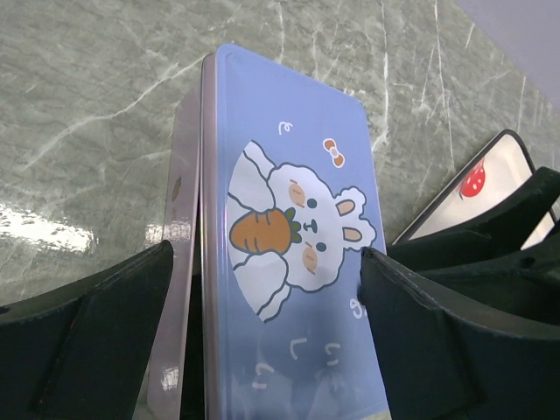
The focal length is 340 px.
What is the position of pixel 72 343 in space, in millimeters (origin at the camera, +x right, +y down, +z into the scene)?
(-48, 31, 79)

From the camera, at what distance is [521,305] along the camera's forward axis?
0.514ft

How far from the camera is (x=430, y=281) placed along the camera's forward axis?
10.3cm

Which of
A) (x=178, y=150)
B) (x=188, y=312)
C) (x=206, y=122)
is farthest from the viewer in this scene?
(x=178, y=150)

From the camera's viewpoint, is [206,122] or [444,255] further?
[444,255]

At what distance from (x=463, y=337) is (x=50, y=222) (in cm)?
18.2

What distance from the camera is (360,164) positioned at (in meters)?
0.217

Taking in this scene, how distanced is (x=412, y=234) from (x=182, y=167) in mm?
206

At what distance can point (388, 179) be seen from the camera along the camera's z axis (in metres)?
0.315

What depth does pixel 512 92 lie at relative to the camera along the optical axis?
50.7cm

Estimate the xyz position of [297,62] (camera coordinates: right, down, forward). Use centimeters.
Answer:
(1.6, -12.2, 27.8)

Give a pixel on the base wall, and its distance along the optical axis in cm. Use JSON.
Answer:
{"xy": [183, 175], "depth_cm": 17.7}

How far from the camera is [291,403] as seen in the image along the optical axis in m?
0.151

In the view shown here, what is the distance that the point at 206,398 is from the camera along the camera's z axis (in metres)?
0.137

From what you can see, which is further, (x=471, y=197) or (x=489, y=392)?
(x=471, y=197)

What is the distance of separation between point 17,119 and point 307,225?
0.155 m

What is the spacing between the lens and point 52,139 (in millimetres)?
175
